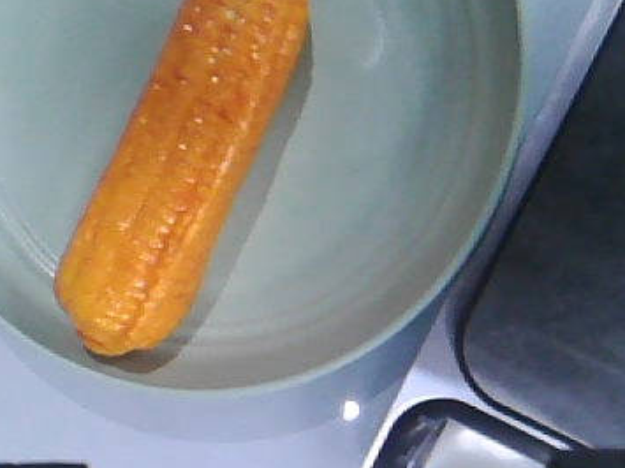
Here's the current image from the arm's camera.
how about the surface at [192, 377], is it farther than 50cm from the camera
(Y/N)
N.
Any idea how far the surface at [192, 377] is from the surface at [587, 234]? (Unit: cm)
12.5
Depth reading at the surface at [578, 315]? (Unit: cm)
24.2
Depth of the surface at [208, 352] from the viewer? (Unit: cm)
27.6
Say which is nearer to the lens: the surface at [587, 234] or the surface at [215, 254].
surface at [587, 234]
